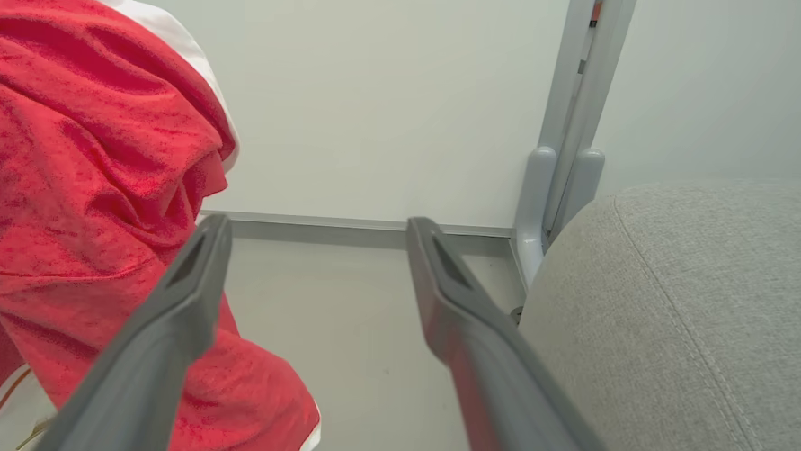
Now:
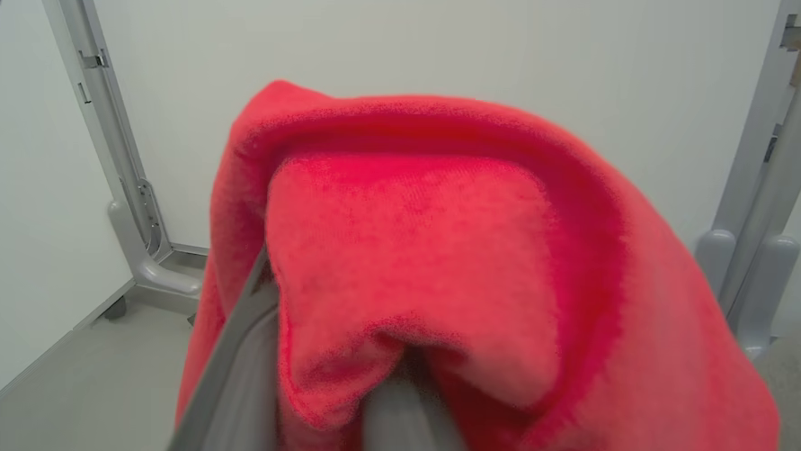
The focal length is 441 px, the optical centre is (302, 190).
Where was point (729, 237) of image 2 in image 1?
[551, 152]
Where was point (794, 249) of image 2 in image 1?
[600, 159]
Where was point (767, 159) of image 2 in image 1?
[577, 85]
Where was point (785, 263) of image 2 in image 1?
[593, 171]
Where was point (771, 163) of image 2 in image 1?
[580, 88]
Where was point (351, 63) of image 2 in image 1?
[224, 3]
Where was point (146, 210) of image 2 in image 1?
hidden
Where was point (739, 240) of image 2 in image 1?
[559, 155]
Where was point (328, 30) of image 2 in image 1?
out of view
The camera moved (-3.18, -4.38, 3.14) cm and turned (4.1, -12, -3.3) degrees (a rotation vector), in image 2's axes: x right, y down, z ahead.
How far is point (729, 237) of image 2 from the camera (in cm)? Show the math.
Match in image 1: (551, 152)
Lens distortion: too large to triangulate
Estimated depth ≈ 51.4 cm
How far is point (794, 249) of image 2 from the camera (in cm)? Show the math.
Match in image 1: (600, 159)
Lens distortion: too large to triangulate
Estimated depth ≈ 48.6 cm
